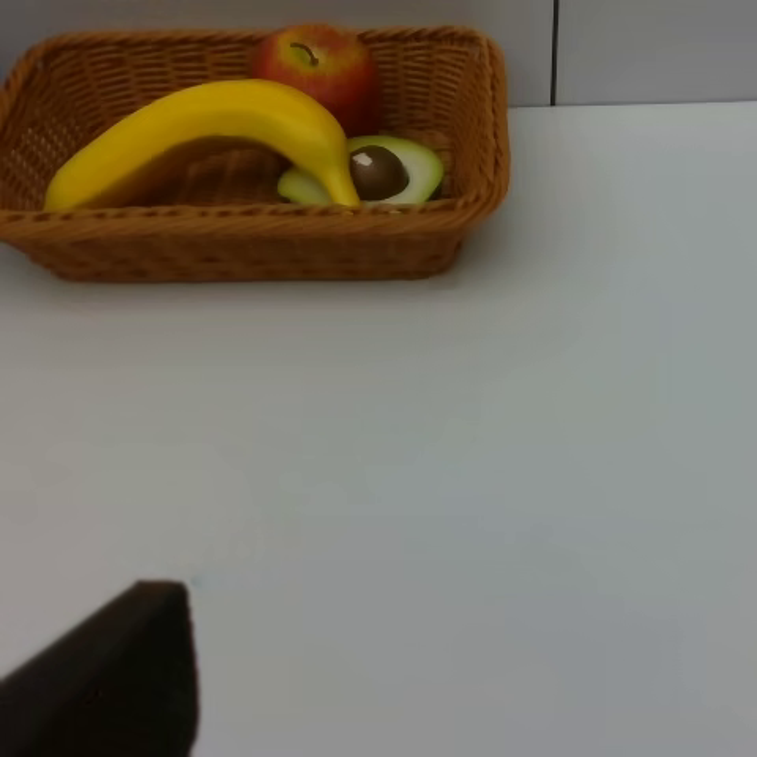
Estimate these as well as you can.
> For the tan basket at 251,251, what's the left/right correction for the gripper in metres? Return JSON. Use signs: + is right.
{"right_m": -0.129}
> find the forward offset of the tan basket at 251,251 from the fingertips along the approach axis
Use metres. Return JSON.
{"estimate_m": 0.371}
